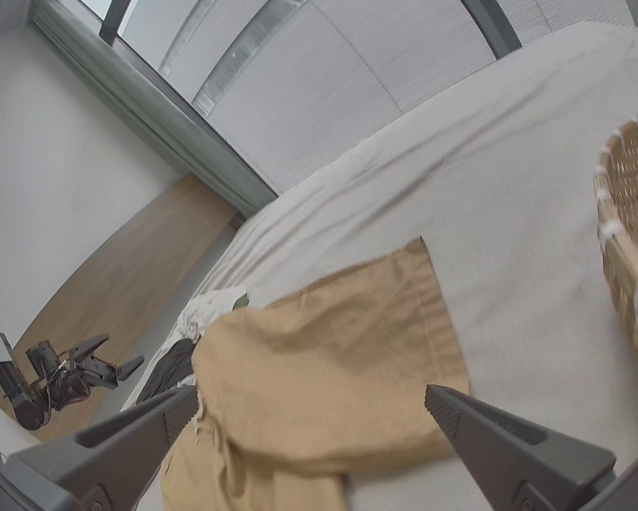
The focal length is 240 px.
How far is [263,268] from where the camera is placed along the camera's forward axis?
635mm

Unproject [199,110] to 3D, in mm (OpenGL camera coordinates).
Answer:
(-681, 840, -1205)

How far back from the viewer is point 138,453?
0.045m

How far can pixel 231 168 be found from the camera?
128.1 centimetres

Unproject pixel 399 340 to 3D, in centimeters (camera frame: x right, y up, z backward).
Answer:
(7.4, -7.6, -21.0)

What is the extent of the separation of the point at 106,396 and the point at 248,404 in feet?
3.108

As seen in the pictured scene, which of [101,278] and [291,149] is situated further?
[291,149]

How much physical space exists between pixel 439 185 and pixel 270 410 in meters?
0.369

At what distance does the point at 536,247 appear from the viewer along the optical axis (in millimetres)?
173

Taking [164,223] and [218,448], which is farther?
[164,223]

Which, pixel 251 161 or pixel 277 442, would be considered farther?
pixel 251 161

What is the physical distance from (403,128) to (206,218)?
43.56 inches

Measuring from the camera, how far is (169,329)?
98.8 cm

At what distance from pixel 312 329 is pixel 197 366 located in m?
0.200

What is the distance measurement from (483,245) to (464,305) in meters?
0.072

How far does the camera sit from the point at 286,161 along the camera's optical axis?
1.294 metres

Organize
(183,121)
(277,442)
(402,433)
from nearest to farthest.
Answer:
(402,433) < (277,442) < (183,121)

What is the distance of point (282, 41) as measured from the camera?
35.16 inches

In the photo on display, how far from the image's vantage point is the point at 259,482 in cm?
17.6

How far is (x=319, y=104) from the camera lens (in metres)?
1.054

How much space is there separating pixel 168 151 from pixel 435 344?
1605 millimetres

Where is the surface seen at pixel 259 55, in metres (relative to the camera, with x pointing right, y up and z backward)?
(-0.276, 0.950, -0.956)

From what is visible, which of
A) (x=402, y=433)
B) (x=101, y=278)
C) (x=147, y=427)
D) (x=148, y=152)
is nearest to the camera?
(x=147, y=427)
